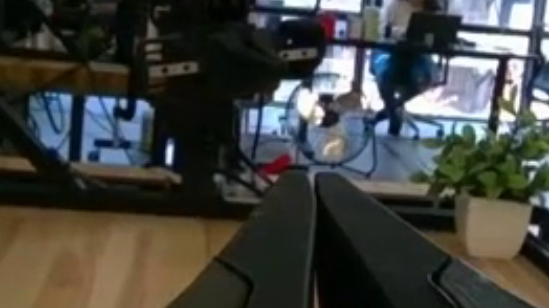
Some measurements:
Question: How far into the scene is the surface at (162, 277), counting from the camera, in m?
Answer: 0.620 metres

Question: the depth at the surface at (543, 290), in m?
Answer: 0.684 metres

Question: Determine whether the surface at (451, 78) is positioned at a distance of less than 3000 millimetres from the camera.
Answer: nope

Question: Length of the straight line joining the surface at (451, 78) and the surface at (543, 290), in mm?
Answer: 4291 millimetres

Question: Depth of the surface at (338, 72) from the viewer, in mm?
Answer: 4638 millimetres

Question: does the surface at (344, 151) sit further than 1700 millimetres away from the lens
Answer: yep

